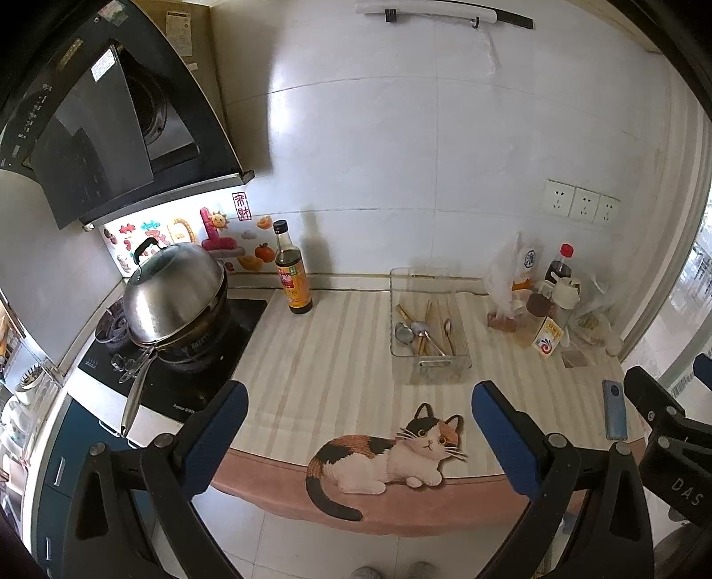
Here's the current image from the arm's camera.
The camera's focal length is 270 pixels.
I'd like to know the width of the soy sauce bottle at column 292, row 269.
Answer: It measures about 63 mm.
What's the range from the camera to the lidded wok at column 176, row 298?
Answer: The depth is 472 mm.
Estimate how far from the lens the striped counter mat at column 329, row 356 is.
Answer: I'd say 592 mm.
What is the depth value of the soy sauce bottle at column 292, row 269?
Answer: 603 mm, roughly.
